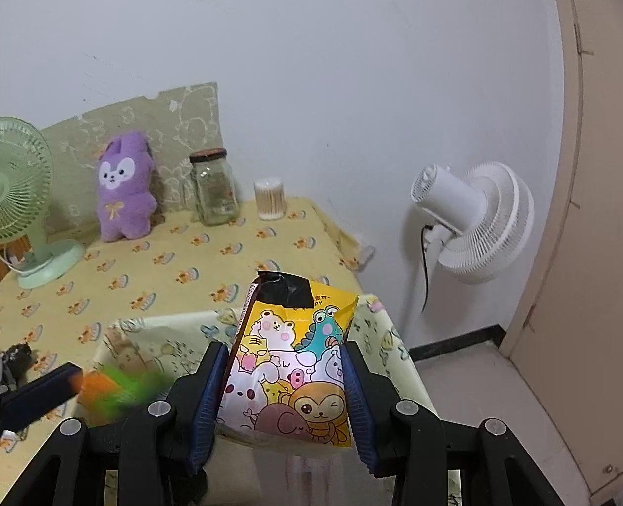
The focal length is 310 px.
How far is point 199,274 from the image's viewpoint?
419 mm

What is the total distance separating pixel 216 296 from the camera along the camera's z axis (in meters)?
0.373

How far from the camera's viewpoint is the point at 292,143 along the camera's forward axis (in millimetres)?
635

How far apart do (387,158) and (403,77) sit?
0.677ft

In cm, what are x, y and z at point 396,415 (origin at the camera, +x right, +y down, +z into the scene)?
(2.4, 4.3, 7.2)

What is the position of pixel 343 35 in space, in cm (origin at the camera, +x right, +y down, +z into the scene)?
(8.1, -47.0, 53.7)

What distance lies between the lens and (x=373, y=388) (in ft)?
0.285

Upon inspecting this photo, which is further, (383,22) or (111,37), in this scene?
(383,22)

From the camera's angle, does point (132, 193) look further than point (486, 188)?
No

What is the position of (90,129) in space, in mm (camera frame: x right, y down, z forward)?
(-475, -285, 503)

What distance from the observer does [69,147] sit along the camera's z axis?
502 millimetres

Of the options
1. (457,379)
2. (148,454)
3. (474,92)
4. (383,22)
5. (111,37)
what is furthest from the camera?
(457,379)

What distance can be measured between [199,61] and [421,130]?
52.7 centimetres

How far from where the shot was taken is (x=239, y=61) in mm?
525

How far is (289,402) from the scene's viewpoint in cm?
9.6

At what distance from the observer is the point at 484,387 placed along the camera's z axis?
992 mm

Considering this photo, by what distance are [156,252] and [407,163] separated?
1.956 ft

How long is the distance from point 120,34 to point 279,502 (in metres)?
0.780

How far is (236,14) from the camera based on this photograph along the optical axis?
47.1 centimetres

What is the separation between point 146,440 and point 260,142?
633 millimetres

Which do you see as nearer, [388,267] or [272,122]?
[272,122]

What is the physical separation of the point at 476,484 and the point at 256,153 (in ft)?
2.155

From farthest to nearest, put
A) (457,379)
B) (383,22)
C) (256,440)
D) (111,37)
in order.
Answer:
(457,379) > (383,22) > (111,37) > (256,440)
